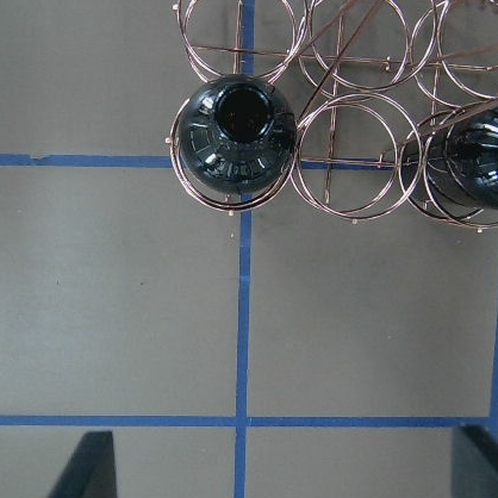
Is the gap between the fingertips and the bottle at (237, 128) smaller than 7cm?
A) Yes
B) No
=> B) No
